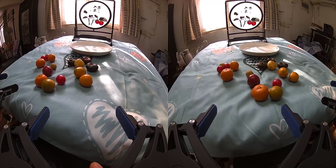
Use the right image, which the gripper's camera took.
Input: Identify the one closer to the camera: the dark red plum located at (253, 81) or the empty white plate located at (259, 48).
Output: The dark red plum
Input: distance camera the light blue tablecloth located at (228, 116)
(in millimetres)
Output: Around 162 millimetres
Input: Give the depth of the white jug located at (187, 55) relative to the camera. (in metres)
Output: Around 0.755 metres
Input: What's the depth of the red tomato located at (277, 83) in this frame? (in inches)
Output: Around 9.0 inches
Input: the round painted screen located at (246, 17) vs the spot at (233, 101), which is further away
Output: The round painted screen located at (246, 17)
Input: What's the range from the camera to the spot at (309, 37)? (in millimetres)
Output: Around 1101 millimetres
